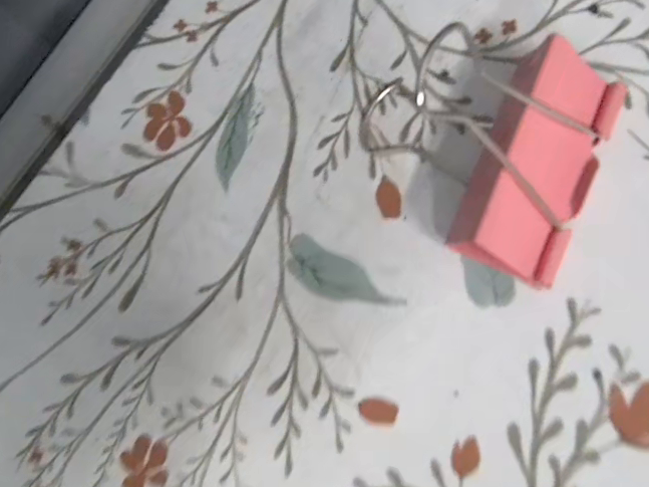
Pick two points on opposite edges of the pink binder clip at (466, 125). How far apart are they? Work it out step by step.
Physical span ≈ 5.8 cm
Edge pixels: (381, 88), (592, 180)
Apparent span = sqrt((592 - 381)^2 + (180 - 88)^2) = 230 px
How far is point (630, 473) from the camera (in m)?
0.155
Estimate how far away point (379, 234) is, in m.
0.180
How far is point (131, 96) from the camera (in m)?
0.207
